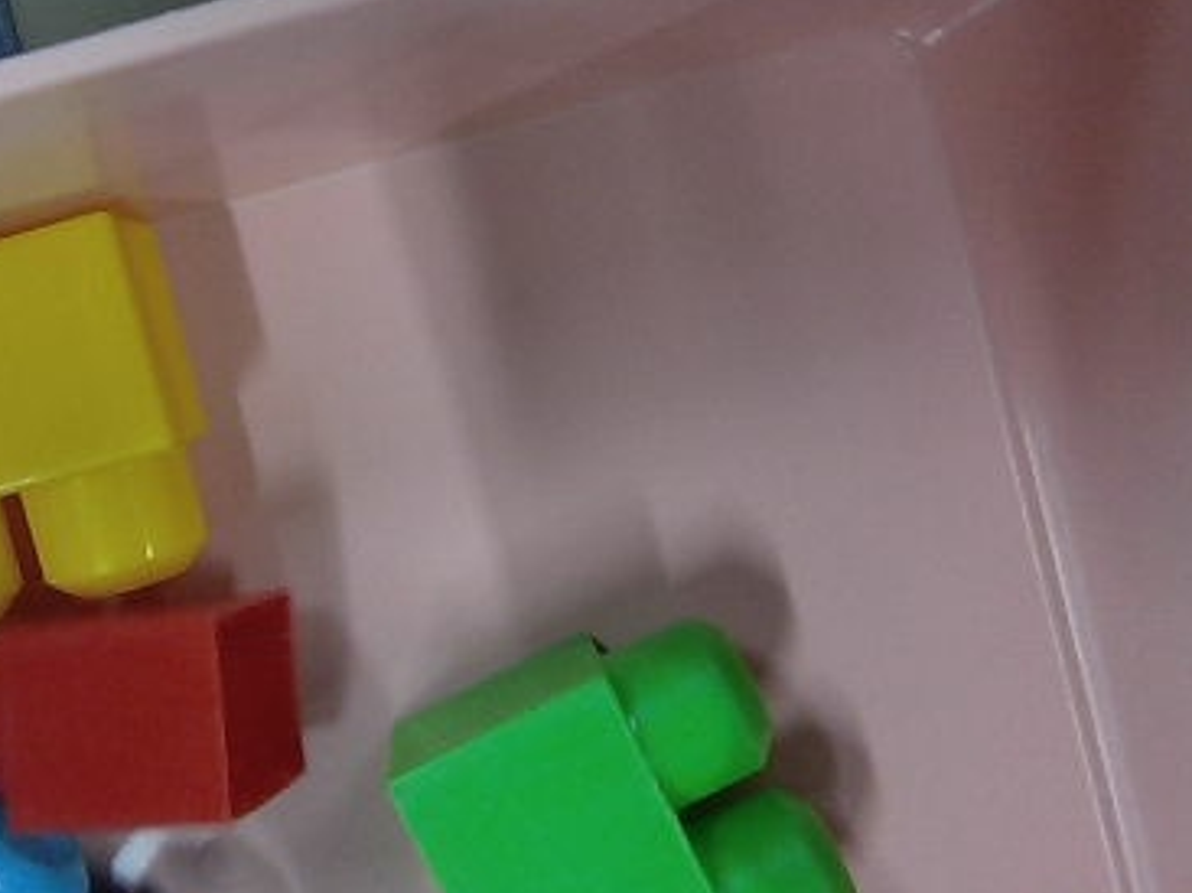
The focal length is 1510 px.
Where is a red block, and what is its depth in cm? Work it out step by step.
Pixel: (89, 715)
Endpoints: (103, 603), (110, 827)
Apparent size = √((110 − 103)² + (827 − 603)²) = 224 px
True size ≈ 3.5 cm
Depth = focal length × true size ÷ apparent size = 1510 × 3.5 ÷ 224 = 23.6 cm
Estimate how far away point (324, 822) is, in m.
0.269
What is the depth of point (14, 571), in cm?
24.7
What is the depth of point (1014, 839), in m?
0.267
